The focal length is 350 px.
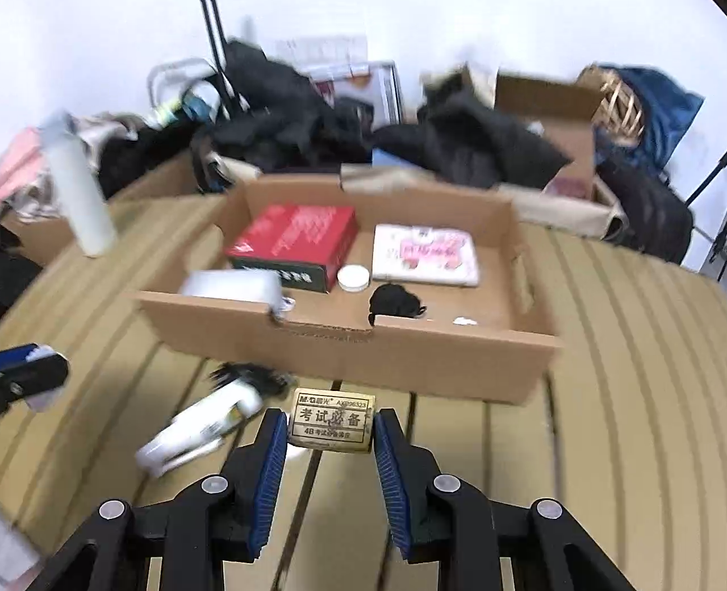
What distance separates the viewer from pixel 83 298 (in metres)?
0.341

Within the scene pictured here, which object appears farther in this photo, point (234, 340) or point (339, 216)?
point (339, 216)

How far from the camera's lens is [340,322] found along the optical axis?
30.2cm

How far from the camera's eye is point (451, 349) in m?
0.212

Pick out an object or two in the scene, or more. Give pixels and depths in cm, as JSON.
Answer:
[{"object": "pink-and-white packet", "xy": [425, 256], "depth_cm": 34.6}, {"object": "table", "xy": [621, 398], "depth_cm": 24.2}, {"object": "open cardboard box", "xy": [393, 349], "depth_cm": 22.2}, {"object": "small gold eraser box", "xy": [332, 421], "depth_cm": 11.2}, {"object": "black cap", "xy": [262, 379], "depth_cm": 23.5}, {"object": "small white lid", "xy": [354, 277], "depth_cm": 33.3}]

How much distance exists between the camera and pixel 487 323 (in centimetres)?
29.9

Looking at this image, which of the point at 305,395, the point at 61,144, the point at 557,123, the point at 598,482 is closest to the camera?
the point at 305,395

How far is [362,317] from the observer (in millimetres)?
306

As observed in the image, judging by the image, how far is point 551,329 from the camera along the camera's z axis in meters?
0.211

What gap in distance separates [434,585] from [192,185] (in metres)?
0.877

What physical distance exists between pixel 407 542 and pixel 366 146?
0.619 metres

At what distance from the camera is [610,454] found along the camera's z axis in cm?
20.5

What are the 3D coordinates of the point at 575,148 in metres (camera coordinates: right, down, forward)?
(0.399, -0.280, 0.523)

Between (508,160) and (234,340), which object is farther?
(508,160)

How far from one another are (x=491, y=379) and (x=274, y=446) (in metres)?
0.177

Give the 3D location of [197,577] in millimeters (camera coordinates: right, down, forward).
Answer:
(-27, 48, 40)

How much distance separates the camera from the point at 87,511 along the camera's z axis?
161mm

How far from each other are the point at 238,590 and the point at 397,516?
0.162 meters
